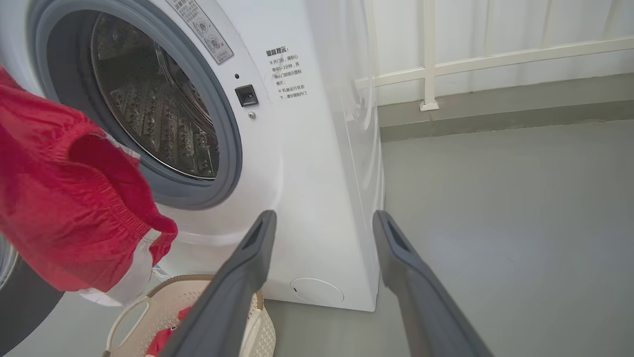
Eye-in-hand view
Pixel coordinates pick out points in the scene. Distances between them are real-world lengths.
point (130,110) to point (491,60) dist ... 39.6 inches
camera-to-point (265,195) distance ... 12.9 inches
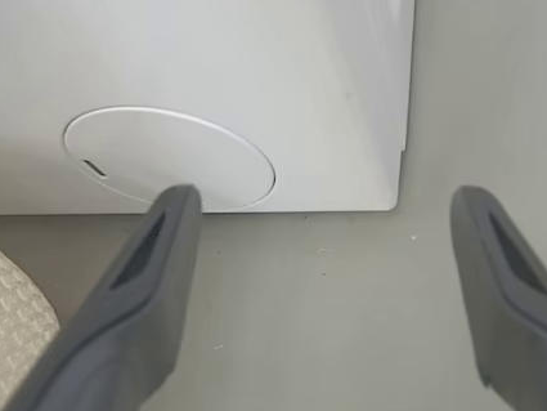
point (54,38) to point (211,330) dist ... 7.0 inches
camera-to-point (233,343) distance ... 13.1 inches
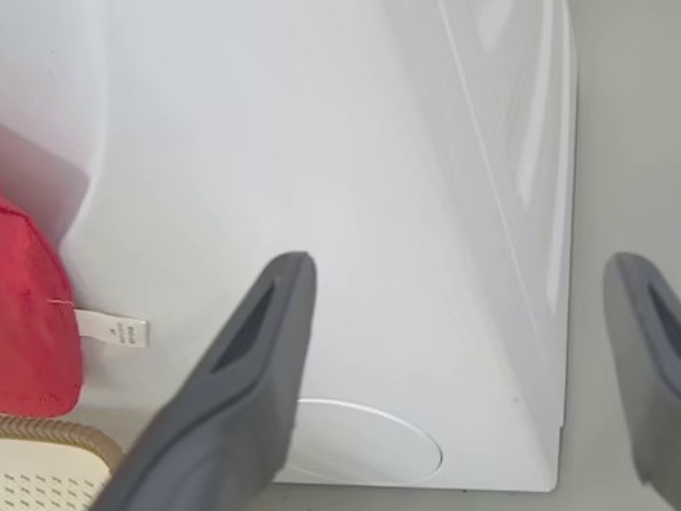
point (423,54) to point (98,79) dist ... 3.8 inches
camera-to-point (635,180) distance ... 20.4 inches
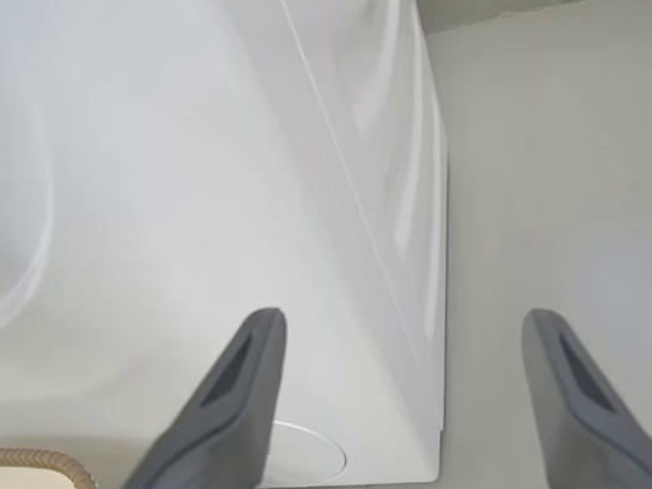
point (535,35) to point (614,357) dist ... 18.8 inches
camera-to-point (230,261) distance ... 9.6 inches
